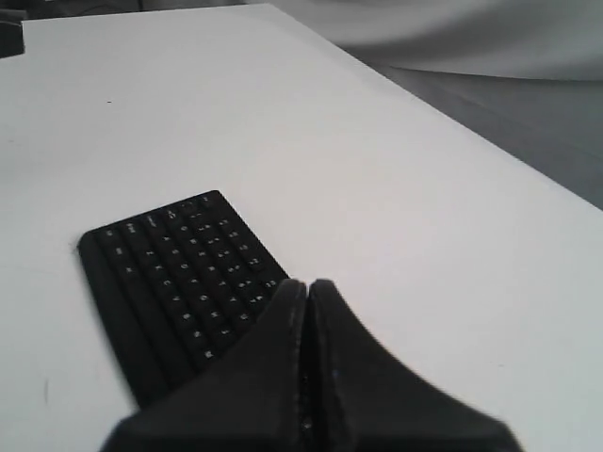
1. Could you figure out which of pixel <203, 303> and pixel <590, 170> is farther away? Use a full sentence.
Of pixel <203, 303> and pixel <590, 170>, the camera is farther from pixel <590, 170>.
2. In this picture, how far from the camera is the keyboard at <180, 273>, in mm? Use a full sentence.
The photo places the keyboard at <180, 273> at a depth of 397mm.
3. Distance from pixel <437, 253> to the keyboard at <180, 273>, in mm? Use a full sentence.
Taking depth into account, the keyboard at <180, 273> and pixel <437, 253> are 262mm apart.
